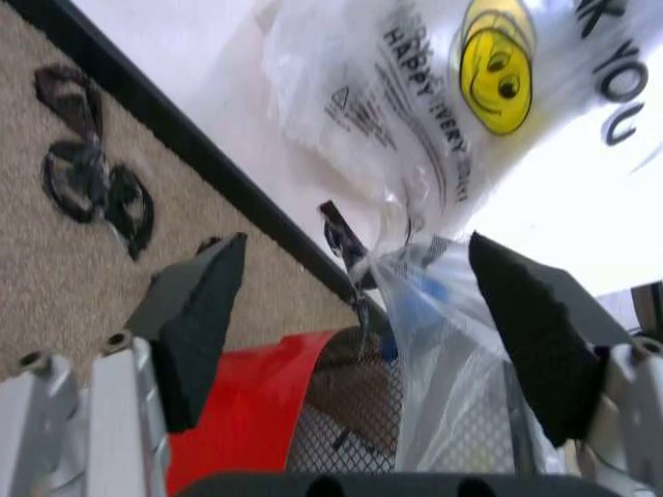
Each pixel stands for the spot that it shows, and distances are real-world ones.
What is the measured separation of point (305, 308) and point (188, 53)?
1.152ft

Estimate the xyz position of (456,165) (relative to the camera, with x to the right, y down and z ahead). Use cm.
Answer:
(14.3, -7.3, 37.9)

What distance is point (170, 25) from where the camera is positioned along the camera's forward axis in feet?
1.098

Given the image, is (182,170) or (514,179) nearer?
(514,179)

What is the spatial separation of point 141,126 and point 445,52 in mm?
352

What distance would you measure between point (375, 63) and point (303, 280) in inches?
13.73

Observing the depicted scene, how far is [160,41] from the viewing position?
1.137ft

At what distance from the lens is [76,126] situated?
35.0 centimetres

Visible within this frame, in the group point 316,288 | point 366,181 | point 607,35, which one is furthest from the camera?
point 316,288

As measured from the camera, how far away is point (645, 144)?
0.300m

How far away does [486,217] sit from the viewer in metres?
0.316

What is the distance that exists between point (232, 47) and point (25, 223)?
0.753 ft

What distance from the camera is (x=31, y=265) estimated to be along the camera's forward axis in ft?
0.989

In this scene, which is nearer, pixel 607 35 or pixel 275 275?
pixel 607 35

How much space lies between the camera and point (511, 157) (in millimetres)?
312

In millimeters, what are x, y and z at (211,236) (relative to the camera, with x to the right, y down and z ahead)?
(-163, -15, 465)

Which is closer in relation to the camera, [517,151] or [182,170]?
[517,151]

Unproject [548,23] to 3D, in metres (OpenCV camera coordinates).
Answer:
(0.189, -0.148, 0.288)

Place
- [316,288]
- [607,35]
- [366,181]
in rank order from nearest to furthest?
[607,35], [366,181], [316,288]

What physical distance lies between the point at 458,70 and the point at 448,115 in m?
0.047

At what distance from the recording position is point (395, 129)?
1.209 ft

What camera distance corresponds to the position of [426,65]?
315 millimetres

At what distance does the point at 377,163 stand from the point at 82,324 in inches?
13.15
